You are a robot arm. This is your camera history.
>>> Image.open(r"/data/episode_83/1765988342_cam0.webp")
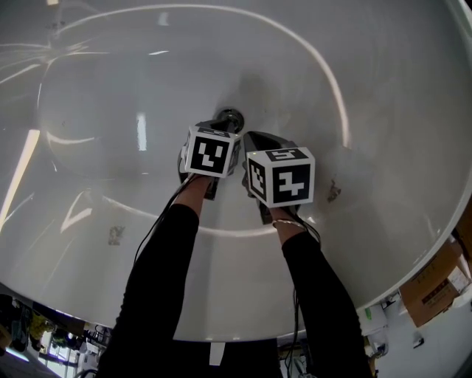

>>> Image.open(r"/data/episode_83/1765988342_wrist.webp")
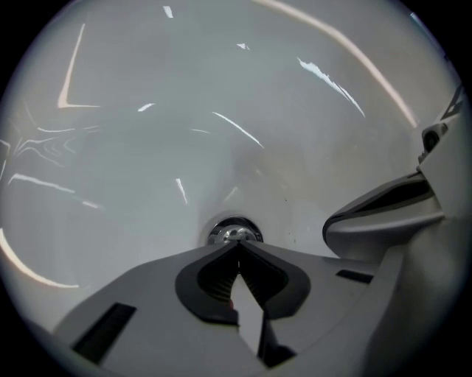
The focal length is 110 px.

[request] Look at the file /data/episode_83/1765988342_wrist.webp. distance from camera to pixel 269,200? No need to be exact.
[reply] 13 centimetres
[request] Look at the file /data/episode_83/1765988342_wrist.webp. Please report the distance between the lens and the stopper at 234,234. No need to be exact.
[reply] 11 centimetres
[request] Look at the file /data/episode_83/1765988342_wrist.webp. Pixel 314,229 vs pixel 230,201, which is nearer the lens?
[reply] pixel 230,201
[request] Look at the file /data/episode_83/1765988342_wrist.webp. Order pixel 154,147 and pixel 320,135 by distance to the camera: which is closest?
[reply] pixel 154,147
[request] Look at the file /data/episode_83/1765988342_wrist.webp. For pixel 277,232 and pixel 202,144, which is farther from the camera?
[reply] pixel 277,232
